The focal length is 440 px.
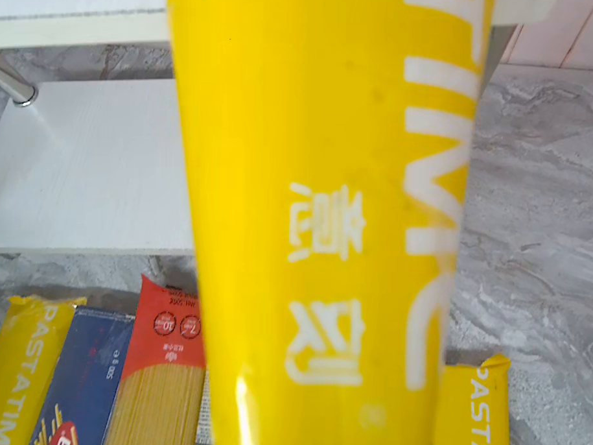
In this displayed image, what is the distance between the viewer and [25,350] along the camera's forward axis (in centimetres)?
46.2

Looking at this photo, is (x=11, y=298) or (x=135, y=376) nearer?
(x=135, y=376)

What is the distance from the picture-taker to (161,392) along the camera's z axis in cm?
43.2

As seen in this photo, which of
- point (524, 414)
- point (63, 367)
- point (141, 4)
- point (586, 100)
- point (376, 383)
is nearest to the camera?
point (376, 383)

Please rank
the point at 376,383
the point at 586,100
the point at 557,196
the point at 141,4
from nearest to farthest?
the point at 376,383 < the point at 141,4 < the point at 557,196 < the point at 586,100

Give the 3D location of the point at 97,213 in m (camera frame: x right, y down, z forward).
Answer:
(-0.206, -0.013, 0.465)

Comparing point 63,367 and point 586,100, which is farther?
point 586,100

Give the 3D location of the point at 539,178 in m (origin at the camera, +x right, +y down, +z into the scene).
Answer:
(0.281, -0.050, 0.488)

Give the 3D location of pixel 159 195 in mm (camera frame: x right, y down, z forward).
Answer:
(-143, -30, 463)

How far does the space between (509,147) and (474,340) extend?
21.6 centimetres

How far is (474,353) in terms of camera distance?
440 millimetres

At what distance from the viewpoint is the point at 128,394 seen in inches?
16.98

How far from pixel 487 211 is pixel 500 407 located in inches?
7.28

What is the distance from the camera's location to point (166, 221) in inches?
17.83

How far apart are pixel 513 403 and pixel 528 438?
27mm

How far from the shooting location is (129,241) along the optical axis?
0.451m

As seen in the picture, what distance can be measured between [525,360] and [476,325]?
52 mm

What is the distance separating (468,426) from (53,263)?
0.463m

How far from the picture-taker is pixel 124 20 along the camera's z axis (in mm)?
170

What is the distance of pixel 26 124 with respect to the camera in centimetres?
51.5

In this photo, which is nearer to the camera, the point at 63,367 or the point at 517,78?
the point at 63,367

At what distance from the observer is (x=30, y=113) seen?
1.707 ft

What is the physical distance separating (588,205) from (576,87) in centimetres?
15.5
